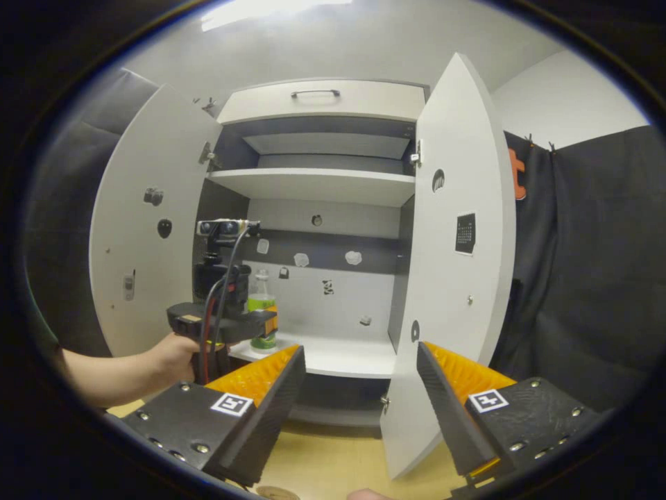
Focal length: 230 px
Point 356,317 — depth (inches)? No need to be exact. about 27 in
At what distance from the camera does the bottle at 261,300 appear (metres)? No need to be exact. about 0.47 m
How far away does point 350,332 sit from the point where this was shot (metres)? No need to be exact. about 0.66 m
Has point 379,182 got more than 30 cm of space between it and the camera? yes
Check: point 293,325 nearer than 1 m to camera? yes
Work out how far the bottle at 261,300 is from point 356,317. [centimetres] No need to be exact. about 34 cm
